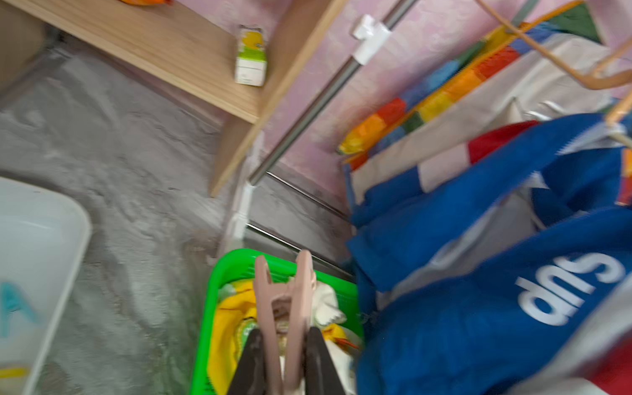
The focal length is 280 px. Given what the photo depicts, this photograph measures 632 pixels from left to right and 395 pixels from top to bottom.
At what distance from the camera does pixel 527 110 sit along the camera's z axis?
1.707ft

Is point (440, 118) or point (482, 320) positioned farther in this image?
point (440, 118)

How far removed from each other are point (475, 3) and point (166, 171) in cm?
65.6

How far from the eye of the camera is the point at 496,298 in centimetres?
35.1

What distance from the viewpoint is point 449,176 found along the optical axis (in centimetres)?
47.7

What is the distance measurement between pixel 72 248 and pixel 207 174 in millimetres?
274

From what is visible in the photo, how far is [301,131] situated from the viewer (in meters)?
0.480

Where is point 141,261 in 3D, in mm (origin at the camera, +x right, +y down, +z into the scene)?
(-271, 92, 415)

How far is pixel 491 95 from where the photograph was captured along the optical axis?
20.87 inches

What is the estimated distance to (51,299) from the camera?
0.319m

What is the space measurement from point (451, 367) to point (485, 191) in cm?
20.8

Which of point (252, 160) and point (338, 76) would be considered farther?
point (252, 160)

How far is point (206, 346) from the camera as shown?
332 mm

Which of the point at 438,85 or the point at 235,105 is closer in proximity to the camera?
the point at 235,105

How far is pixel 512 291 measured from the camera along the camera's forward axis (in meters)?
0.345

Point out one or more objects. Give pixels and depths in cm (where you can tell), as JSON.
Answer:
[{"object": "light blue clothespin", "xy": [12, 307], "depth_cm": 29.0}, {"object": "white tray", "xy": [69, 213], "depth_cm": 33.3}, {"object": "pale pink clothespin", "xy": [285, 303]}]

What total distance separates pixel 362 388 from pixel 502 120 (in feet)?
1.570

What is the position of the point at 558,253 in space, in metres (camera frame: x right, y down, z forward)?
(0.262, 0.055, 0.344)
